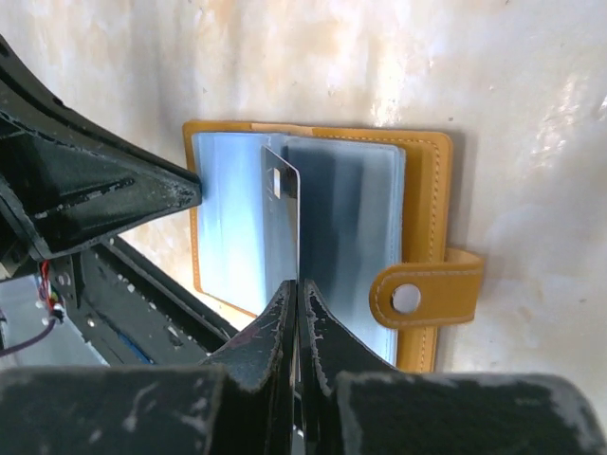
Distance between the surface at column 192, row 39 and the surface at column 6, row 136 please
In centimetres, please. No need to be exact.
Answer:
10
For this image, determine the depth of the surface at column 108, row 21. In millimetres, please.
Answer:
270
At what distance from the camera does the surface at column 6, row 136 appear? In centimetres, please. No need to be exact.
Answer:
18
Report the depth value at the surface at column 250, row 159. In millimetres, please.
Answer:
193
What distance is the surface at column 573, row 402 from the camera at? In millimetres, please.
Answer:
32
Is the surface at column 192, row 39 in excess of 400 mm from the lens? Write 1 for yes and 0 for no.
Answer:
0
